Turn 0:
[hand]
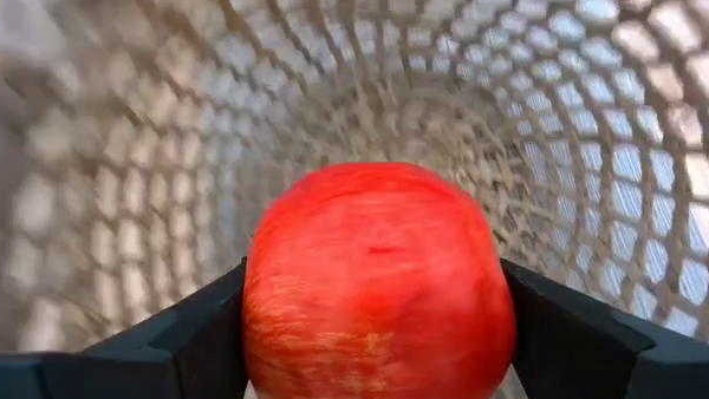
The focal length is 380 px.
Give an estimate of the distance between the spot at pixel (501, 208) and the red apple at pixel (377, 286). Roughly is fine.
~23 cm

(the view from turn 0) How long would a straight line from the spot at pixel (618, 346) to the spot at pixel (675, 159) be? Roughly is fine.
~22 cm

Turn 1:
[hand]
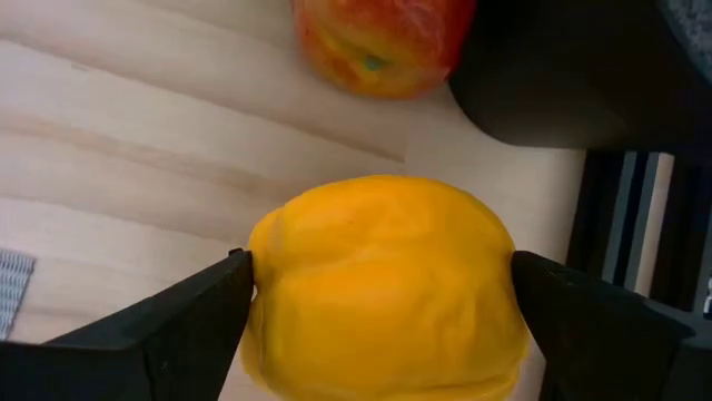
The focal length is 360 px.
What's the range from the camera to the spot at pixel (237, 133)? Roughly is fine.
~14 cm

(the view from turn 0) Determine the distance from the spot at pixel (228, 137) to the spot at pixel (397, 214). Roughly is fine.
~23 cm

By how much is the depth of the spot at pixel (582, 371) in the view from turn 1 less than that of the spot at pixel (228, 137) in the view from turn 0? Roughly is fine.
20 cm

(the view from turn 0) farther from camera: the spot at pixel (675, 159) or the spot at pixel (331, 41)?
the spot at pixel (331, 41)

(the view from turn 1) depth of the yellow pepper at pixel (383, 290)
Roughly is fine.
~9 cm

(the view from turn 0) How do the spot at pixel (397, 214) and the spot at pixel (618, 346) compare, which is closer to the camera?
the spot at pixel (618, 346)

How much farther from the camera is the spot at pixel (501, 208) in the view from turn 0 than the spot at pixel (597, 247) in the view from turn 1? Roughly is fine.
11 cm

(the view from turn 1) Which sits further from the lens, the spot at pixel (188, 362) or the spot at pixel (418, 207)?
the spot at pixel (418, 207)

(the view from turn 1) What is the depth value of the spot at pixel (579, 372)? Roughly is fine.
~8 cm

